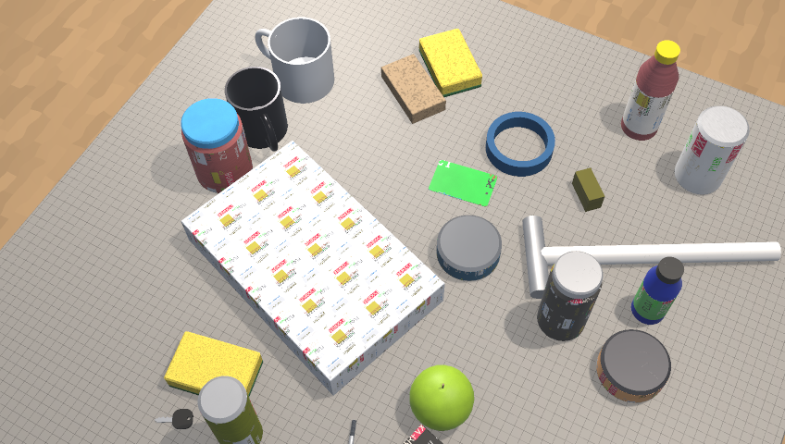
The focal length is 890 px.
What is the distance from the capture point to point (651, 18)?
7.543 ft

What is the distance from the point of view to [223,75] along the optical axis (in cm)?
135.6

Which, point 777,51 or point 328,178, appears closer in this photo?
point 328,178

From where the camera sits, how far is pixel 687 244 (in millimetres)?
1173

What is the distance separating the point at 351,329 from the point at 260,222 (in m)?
0.195

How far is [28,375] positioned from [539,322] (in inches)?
25.38

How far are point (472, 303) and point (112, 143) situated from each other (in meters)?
0.571

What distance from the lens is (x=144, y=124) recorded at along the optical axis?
1.311 metres

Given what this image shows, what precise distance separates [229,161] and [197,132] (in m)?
0.059

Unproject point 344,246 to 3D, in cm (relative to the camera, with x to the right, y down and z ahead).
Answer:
(-6.1, 3.1, 114.4)

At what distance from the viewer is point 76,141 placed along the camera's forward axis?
6.967 feet

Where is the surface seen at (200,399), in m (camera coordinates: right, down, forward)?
(-0.206, 0.190, 0.960)

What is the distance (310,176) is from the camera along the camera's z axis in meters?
1.199

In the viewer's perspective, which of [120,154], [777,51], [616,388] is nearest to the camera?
[616,388]

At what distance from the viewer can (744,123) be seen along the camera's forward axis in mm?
1149

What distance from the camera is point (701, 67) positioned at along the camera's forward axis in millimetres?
2216

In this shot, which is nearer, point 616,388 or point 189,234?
point 616,388
